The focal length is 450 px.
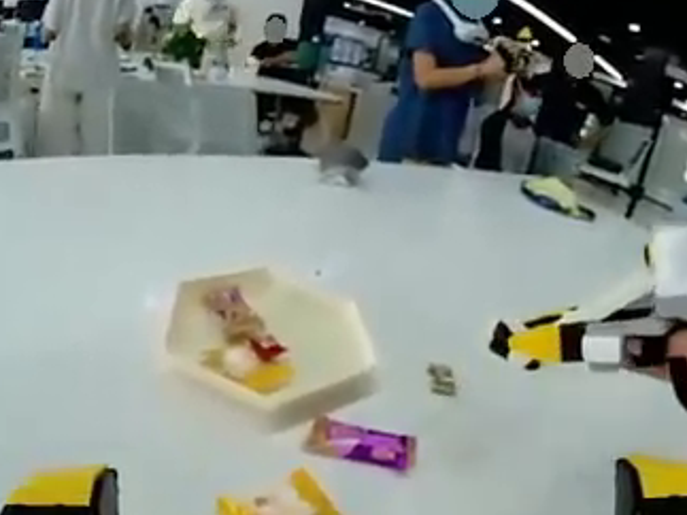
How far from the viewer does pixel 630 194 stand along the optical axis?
1.886m

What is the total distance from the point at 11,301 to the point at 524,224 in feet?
3.662

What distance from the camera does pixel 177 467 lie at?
292 millimetres

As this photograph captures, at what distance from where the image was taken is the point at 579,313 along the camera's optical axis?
1.089 feet

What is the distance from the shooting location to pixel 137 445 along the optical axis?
296 millimetres

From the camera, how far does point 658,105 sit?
168.4 cm

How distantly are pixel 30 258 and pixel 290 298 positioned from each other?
34.2 centimetres

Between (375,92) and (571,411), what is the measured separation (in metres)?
4.945

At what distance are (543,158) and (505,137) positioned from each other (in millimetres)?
297

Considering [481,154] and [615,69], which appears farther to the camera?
[615,69]

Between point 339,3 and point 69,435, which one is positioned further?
point 339,3

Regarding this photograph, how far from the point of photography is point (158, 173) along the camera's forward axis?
0.851 m

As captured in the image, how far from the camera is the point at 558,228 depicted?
117.9cm

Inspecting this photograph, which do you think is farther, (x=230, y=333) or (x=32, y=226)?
(x=32, y=226)

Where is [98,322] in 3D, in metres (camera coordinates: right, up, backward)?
(-0.252, -0.066, -0.414)

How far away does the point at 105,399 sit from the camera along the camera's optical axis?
0.328m

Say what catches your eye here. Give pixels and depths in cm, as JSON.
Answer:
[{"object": "tiny dark scrap", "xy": [443, 377], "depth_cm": 46.2}, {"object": "purple foil-wrapped candy", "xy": [362, 441], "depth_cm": 34.2}, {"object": "large white table", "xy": [47, 309], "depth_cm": 40.4}]

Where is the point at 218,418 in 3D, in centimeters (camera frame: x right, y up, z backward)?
(-10.4, -13.2, -34.7)
